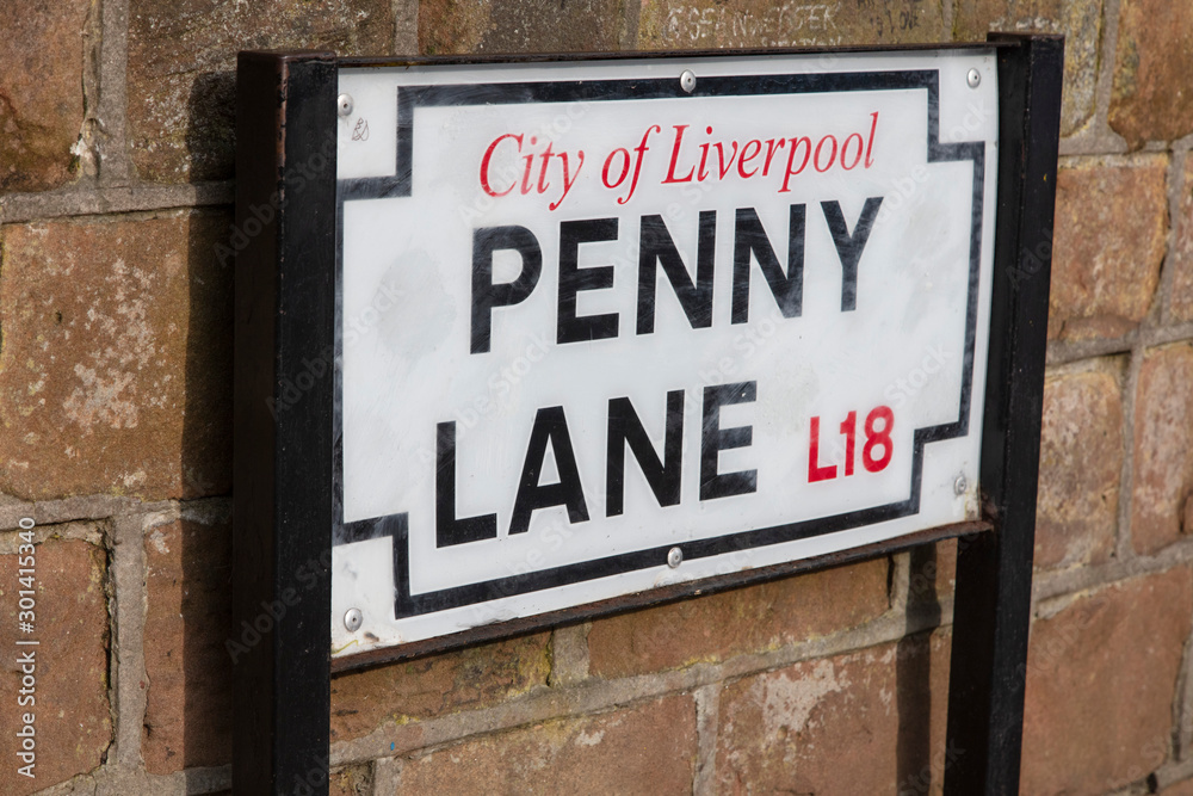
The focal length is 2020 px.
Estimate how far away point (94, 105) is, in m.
1.525
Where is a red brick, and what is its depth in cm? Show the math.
Pixel: (739, 621)
Edges: (591, 654), (884, 587)
Span in pixels = √((884 − 591)² + (654 − 587)²) = 301 px
Physical span ≈ 29.0 cm
Depth = focal length × physical span ÷ span in pixels = 2020 × 29.0 ÷ 301 = 194.6 cm
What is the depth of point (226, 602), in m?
1.635
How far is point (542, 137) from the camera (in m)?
1.620
